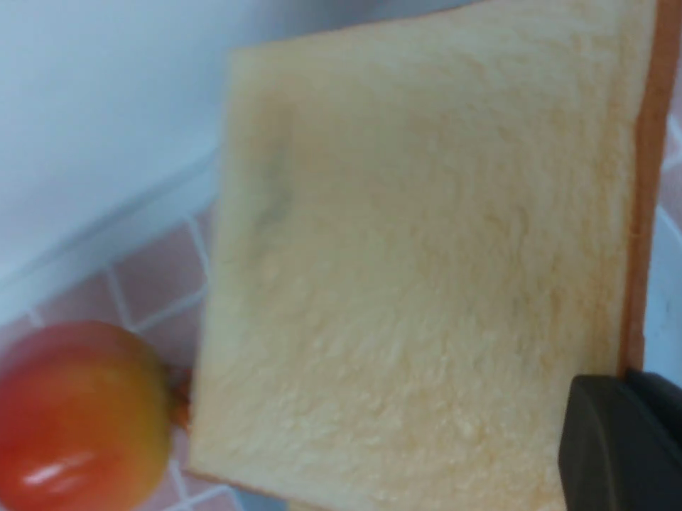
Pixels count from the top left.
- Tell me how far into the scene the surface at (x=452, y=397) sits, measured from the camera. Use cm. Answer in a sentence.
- The camera sees the surface at (x=452, y=397) at a depth of 13.2cm.
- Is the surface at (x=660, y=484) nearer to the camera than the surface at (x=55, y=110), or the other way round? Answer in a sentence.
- From the camera's viewpoint, the closer of the surface at (x=55, y=110) and the surface at (x=660, y=484) is the surface at (x=660, y=484).
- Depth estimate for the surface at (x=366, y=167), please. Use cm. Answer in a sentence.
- The depth of the surface at (x=366, y=167) is 14.5cm.
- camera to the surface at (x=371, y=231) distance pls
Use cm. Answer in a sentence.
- The surface at (x=371, y=231) has a depth from the camera of 14.4cm.
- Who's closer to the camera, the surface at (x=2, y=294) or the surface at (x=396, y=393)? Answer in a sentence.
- Comparing how far the surface at (x=2, y=294) and the surface at (x=396, y=393) are from the camera, the nearer is the surface at (x=396, y=393).
